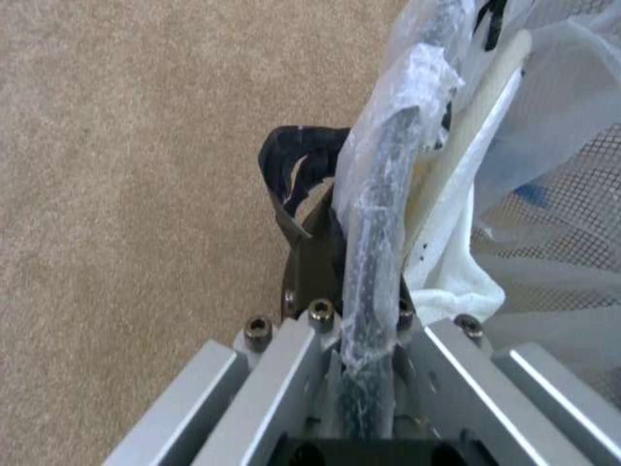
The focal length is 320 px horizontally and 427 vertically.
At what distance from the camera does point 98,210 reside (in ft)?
1.166

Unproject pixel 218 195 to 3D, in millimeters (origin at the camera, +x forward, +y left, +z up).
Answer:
(387, 113, 37)

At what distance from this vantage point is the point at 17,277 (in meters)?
0.322

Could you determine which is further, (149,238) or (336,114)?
(336,114)

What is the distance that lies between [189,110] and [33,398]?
0.286 metres

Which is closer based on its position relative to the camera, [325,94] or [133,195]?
[133,195]

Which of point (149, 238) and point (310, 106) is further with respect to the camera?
point (310, 106)

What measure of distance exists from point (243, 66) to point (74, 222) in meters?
0.259

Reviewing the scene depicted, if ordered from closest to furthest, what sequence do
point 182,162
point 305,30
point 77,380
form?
point 77,380
point 182,162
point 305,30

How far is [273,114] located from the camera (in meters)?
0.433

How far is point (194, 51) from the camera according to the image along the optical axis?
0.439 meters

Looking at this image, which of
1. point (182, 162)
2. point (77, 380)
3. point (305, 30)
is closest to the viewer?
point (77, 380)

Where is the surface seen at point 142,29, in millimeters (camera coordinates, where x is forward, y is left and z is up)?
(433, 233, 216)

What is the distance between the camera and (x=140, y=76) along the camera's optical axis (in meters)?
0.412

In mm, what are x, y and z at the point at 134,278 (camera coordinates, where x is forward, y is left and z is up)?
(343, 192, -35)

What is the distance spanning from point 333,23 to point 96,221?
0.400 meters

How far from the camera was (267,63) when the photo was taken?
1.495 feet

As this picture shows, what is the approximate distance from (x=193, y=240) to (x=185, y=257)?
18 millimetres

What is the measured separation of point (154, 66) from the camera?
420 millimetres

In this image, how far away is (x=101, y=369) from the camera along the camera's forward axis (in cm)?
31.3

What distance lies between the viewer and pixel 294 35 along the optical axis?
48.0 cm

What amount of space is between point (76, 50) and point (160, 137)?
0.149 m

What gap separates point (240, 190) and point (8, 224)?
0.248 m
